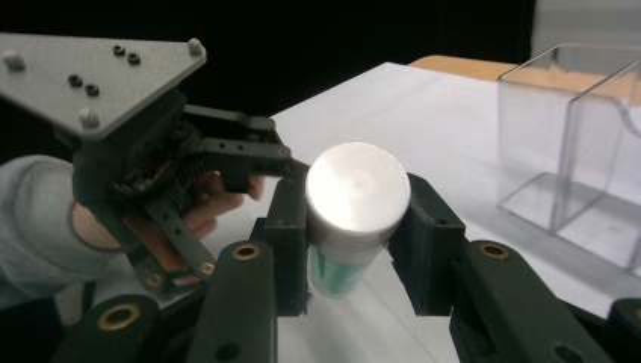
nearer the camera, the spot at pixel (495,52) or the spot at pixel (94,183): The spot at pixel (94,183).
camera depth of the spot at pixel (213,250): 303 millimetres.
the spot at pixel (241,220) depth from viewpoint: 330 millimetres.
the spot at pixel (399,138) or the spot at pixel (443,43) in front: The spot at pixel (399,138).
